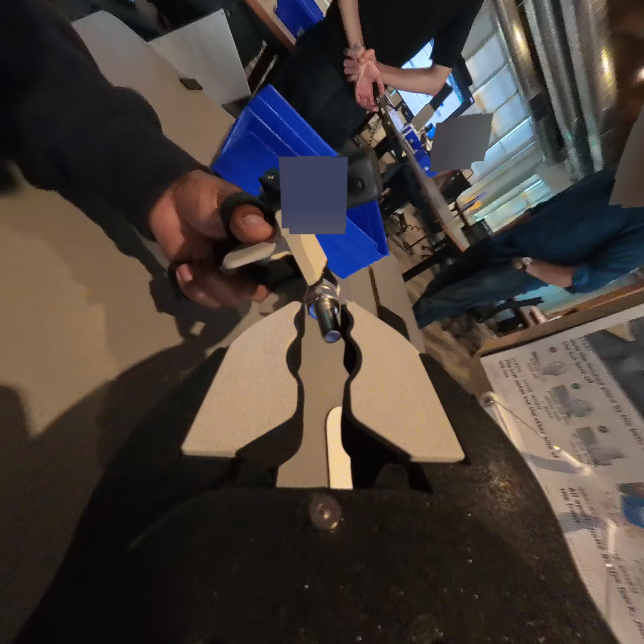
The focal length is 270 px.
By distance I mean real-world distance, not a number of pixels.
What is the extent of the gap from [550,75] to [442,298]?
558.3 cm

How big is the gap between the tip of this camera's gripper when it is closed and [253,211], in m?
0.078

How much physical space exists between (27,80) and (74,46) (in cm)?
6.0

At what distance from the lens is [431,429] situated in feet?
0.229

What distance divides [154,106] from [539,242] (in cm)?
153.0

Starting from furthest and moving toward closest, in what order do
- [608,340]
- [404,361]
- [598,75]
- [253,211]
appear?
1. [598,75]
2. [608,340]
3. [253,211]
4. [404,361]

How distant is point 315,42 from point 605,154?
636.6 cm

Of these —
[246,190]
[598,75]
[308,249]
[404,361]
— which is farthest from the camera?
[598,75]

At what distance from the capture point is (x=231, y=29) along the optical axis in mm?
1221

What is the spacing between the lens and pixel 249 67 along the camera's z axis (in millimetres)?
2033

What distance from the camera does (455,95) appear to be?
15.961 ft

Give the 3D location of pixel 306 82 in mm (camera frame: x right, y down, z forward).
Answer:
(-58, -867, 976)

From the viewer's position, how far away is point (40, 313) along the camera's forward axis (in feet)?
0.635

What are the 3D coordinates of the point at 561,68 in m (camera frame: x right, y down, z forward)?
(3.675, -3.886, 4.149)

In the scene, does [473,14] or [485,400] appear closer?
[485,400]

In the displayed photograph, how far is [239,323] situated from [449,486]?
0.930 ft

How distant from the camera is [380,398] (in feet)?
0.255

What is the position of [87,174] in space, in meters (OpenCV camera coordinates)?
(-0.185, -0.116, 0.214)

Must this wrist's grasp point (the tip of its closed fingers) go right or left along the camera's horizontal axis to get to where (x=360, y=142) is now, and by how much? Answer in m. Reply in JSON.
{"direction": "right", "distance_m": 0.637}

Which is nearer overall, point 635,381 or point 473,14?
point 635,381

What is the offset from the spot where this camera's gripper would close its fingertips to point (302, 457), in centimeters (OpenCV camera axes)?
(-2.1, 15.3, 14.4)

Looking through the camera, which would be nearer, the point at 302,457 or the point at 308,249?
the point at 308,249

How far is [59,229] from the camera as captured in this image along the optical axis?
22.6 centimetres

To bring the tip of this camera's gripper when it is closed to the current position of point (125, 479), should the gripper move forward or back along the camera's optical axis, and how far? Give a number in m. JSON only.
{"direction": "back", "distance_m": 0.087}

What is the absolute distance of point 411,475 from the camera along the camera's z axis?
0.207ft

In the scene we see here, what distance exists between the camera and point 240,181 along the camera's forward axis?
14.78 inches

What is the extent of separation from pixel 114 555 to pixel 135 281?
258mm
